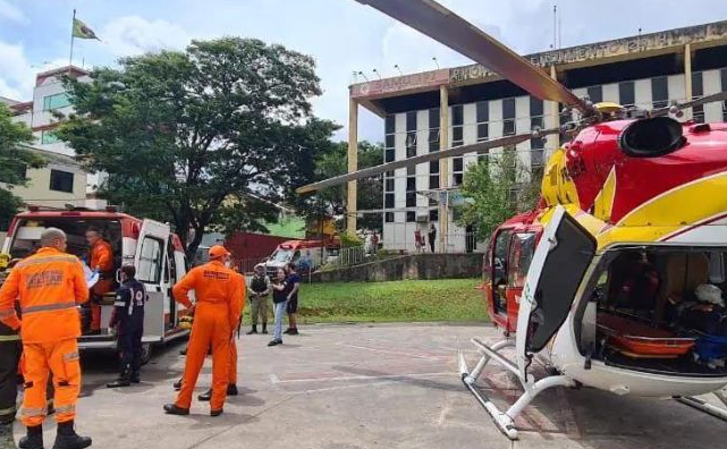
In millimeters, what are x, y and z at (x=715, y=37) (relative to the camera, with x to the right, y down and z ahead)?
(16971, -9008, 25884)

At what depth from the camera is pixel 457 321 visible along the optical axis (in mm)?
15500

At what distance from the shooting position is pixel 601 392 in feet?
23.1

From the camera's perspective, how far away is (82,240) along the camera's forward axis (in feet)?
32.2

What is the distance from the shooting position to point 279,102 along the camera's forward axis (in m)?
24.0

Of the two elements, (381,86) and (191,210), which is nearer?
(191,210)

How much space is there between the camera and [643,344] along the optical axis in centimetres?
469

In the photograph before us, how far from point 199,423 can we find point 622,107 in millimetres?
5326

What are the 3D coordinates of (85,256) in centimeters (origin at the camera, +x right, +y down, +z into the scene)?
(-457, 53, 937)

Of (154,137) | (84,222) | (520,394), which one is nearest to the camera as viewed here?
(520,394)

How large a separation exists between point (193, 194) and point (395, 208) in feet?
53.0

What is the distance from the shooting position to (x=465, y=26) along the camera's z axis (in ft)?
12.9

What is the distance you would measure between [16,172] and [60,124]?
2819 mm

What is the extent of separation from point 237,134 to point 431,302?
1101 centimetres

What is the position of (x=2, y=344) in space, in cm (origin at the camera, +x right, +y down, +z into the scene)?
(-355, 118, 565)

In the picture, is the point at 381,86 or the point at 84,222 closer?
the point at 84,222

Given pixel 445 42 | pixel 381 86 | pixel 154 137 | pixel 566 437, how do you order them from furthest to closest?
pixel 381 86, pixel 154 137, pixel 566 437, pixel 445 42

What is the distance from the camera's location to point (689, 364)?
4745 mm

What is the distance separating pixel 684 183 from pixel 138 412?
18.6ft

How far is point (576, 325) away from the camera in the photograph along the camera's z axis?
15.7ft

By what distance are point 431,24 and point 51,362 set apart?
13.6 feet

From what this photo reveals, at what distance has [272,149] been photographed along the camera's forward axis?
23.9m
